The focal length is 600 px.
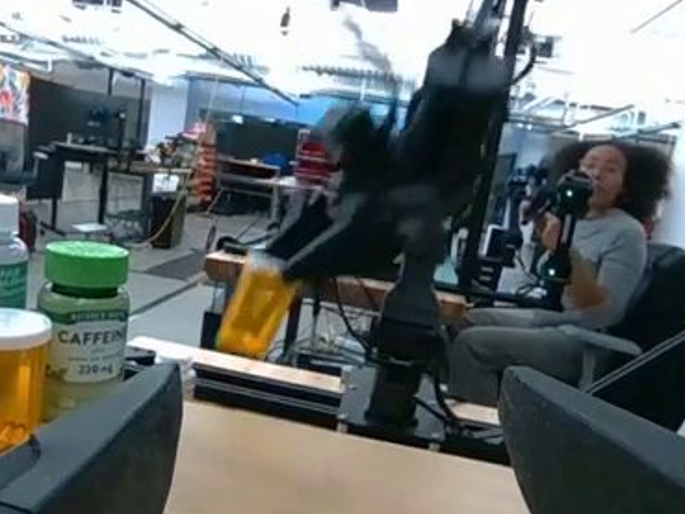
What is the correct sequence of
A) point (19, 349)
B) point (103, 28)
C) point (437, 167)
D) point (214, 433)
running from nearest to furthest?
point (19, 349), point (214, 433), point (437, 167), point (103, 28)

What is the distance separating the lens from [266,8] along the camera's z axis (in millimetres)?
4484

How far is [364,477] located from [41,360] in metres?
0.176

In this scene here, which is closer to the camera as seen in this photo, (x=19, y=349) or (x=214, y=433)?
(x=19, y=349)

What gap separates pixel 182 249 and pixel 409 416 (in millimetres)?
4310

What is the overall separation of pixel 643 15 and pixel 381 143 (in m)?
4.360

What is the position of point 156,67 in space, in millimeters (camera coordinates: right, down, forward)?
(-1415, -1434, 4542)

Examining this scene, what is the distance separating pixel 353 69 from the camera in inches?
179.87

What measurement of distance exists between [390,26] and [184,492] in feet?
14.936

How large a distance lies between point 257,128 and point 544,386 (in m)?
4.698

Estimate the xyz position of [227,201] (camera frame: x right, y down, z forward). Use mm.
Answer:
(-912, -433, 4708)

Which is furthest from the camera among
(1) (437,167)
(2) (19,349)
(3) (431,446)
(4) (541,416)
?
(3) (431,446)

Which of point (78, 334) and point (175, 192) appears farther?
point (175, 192)

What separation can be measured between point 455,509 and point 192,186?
15.072 feet

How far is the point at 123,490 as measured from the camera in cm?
7.4

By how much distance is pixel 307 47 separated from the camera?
14.904ft

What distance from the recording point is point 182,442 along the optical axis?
319 mm

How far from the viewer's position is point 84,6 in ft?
14.459

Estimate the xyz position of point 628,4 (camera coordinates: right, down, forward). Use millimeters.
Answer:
(1847, -1634, 4113)

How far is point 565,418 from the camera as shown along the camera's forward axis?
0.285 ft

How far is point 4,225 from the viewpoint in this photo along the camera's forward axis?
0.313 meters

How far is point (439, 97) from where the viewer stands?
442 millimetres

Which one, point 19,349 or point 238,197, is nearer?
point 19,349
